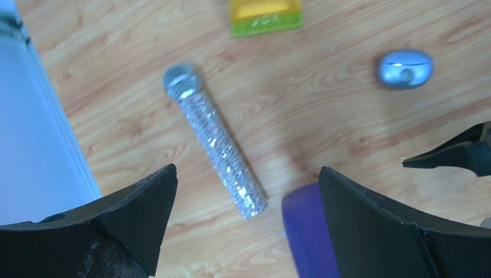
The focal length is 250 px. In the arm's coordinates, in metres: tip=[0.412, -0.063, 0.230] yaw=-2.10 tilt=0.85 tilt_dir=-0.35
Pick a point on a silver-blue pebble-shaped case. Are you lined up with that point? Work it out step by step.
Silver-blue pebble-shaped case: pixel (405, 68)
Going straight down, the gripper lands at: (276, 144)
Error right in the picture: about 0.156 m
Error up in the picture: about 0.099 m
Picture right, in the arm's axes = (cos(yaw), sin(yaw)) = (cos(-2.10), sin(-2.10)) = (-0.505, -0.863)
Picture up, in the arm's axes = (-sin(yaw), cos(yaw)) = (0.863, -0.505)
Move = error right * picture right + error up * picture up = 0.156 * (-0.505, -0.863) + 0.099 * (0.863, -0.505) = (0.007, -0.185) m
New position = tip + move = (0.412, -0.063) + (0.007, -0.185) = (0.419, -0.248) m
Length of the move = sqrt(0.007^2 + (-0.185)^2) = 0.185 m
Lined up (within 0.02 m)? 0.185 >= 0.02, so no
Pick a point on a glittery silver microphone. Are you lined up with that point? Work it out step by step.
Glittery silver microphone: pixel (214, 139)
Going straight down, the gripper lands at: (276, 144)
Error right in the picture: about -0.079 m
Error up in the picture: about 0.009 m
Picture right, in the arm's axes = (cos(yaw), sin(yaw)) = (cos(-2.10), sin(-2.10)) = (-0.505, -0.863)
Picture up, in the arm's axes = (-sin(yaw), cos(yaw)) = (0.863, -0.505)
Move = error right * picture right + error up * picture up = -0.079 * (-0.505, -0.863) + 0.009 * (0.863, -0.505) = (0.048, 0.064) m
New position = tip + move = (0.412, -0.063) + (0.048, 0.064) = (0.460, 0.001) m
Length of the move = sqrt(0.048^2 + 0.064^2) = 0.080 m
Lined up (within 0.02 m)? 0.080 >= 0.02, so no
